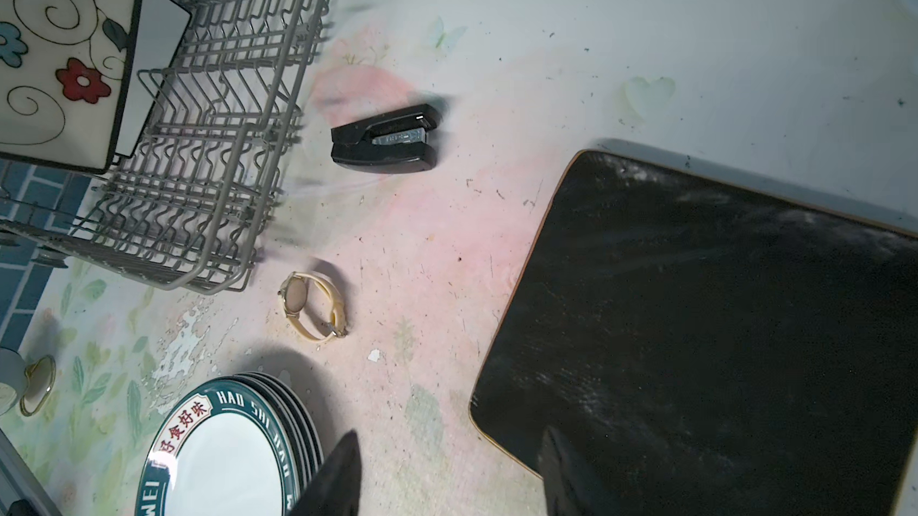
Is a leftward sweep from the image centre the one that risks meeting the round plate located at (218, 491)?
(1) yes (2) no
1

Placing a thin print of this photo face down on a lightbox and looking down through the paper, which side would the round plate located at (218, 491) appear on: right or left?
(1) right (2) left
1

